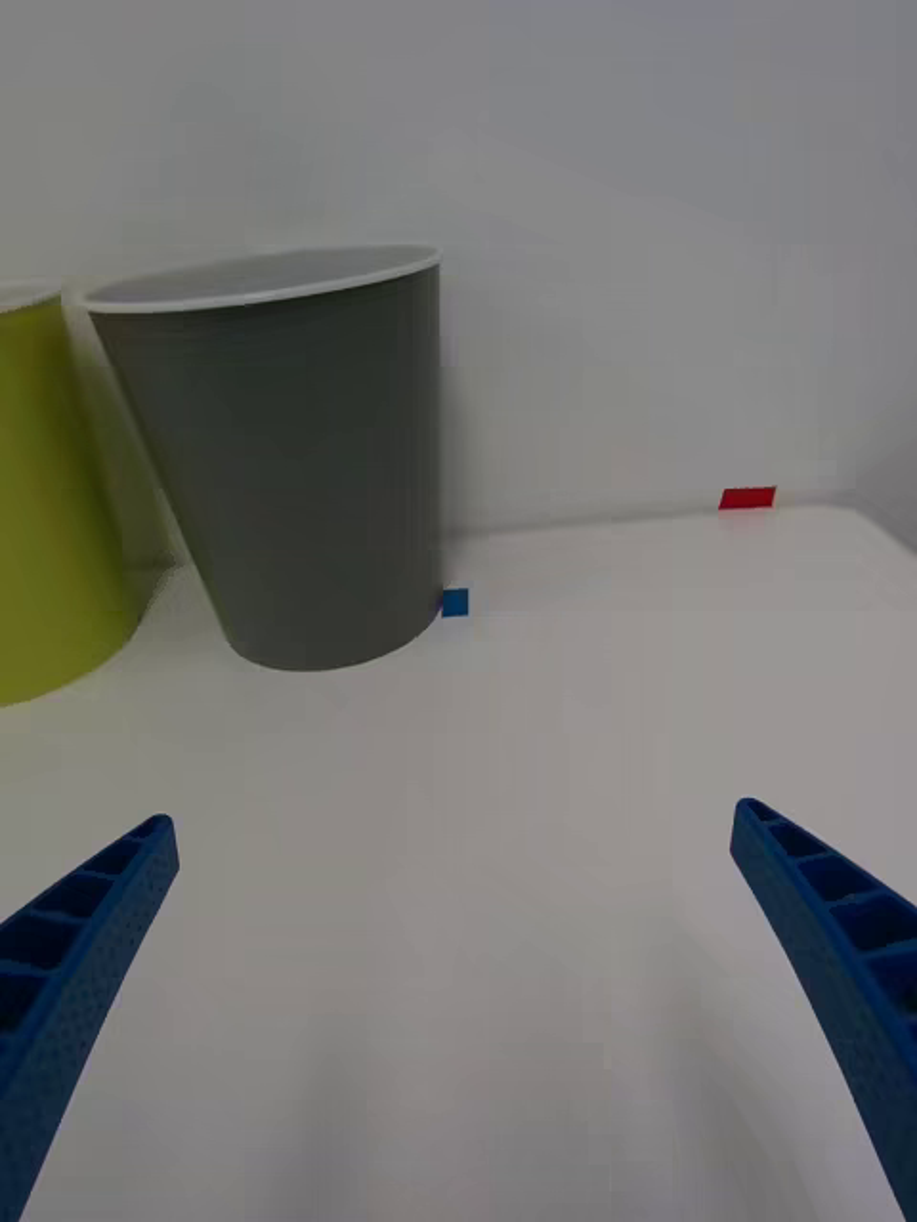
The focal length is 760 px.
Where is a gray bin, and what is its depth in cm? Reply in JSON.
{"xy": [297, 440], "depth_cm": 38.7}
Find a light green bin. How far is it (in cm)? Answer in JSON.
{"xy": [65, 592], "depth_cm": 47.3}
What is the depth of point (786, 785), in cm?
35.9
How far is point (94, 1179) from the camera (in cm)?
24.1
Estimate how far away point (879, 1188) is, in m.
0.22
